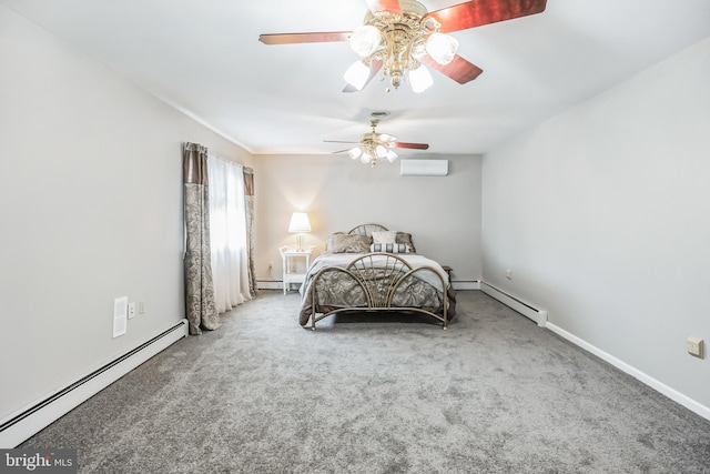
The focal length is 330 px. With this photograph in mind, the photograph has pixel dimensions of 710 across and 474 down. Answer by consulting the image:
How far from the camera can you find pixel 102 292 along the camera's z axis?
2.37 metres

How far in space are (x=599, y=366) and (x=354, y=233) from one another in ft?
12.1

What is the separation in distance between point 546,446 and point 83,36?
3.48 metres

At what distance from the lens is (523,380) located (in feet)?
7.92

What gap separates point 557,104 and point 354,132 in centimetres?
218

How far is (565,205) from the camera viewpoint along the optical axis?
131 inches

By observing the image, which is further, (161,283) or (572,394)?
(161,283)

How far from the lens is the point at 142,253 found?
2.80m

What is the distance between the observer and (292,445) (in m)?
1.70

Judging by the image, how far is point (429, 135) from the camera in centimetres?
438

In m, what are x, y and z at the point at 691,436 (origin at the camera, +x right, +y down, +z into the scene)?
(1.81, 1.07, 1.78)

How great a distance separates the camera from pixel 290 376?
247 centimetres

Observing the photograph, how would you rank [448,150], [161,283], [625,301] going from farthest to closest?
[448,150] > [161,283] > [625,301]

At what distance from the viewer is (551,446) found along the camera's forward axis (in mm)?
1692

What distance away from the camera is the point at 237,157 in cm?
489

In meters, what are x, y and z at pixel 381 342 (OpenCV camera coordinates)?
(0.25, 1.01, 3.19)

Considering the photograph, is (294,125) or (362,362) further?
(294,125)

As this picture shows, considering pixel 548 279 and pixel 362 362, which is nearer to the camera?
pixel 362 362

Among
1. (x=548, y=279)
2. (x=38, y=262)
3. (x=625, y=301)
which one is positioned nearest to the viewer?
(x=38, y=262)

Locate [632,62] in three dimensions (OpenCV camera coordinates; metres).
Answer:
(1.93, -1.21, 2.30)

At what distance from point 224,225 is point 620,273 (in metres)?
4.13

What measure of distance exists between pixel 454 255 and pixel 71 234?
4.98 metres

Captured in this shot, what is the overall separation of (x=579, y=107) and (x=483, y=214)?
8.51ft
